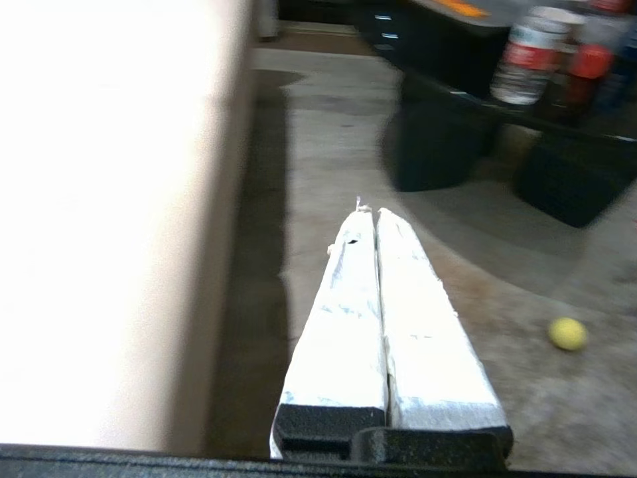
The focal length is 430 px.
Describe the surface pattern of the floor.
Mottled grey and brown, with blotchy stains
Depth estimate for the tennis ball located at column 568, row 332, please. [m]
0.870
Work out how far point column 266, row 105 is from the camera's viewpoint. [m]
1.493
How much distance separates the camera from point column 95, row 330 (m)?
0.365
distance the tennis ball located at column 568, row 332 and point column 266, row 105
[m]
1.139
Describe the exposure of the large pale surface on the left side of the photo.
Overexposed, washed out to white
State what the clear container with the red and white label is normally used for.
It is normally used for holding a drink or other liquid.
